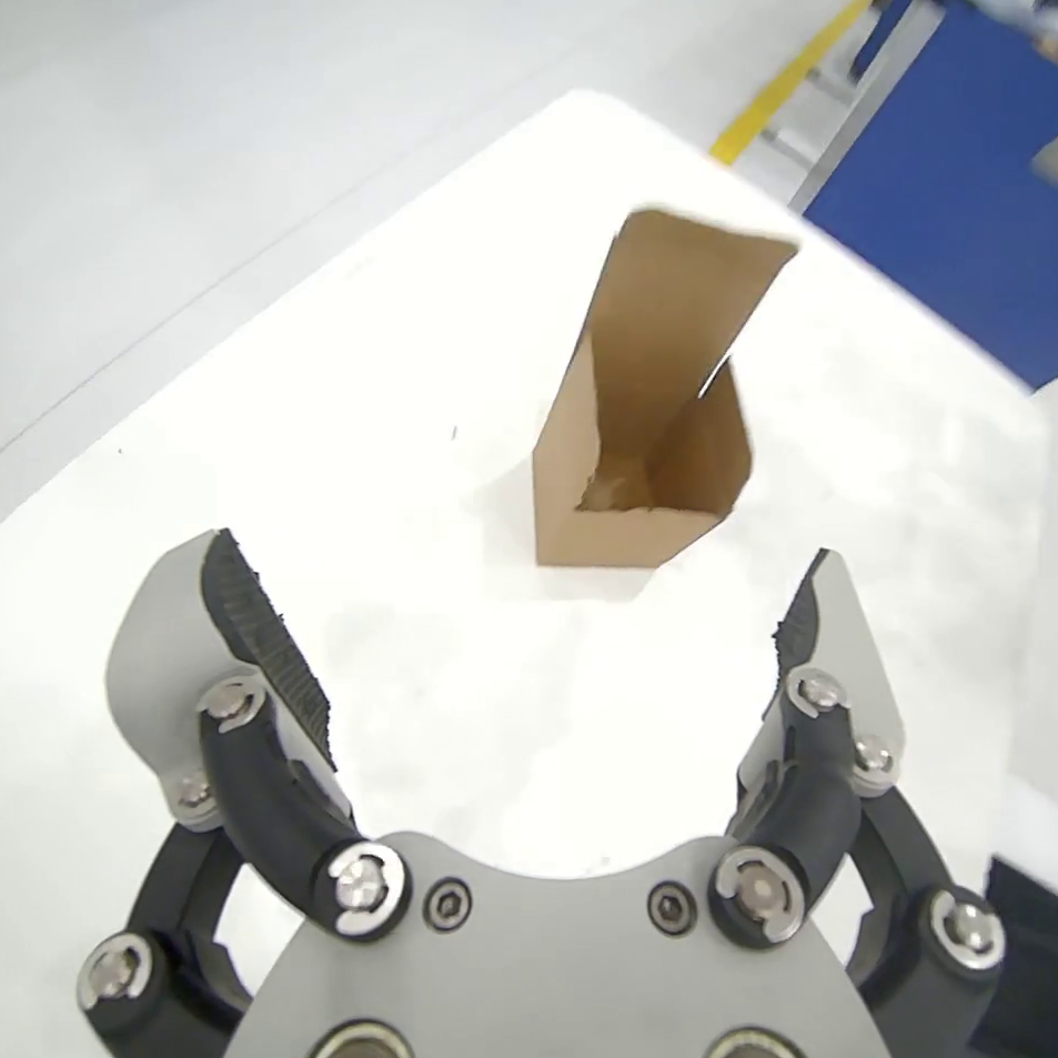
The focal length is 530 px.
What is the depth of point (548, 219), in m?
0.438
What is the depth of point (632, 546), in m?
0.305
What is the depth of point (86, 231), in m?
1.064
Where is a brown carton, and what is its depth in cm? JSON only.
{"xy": [641, 452], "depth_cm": 35.7}
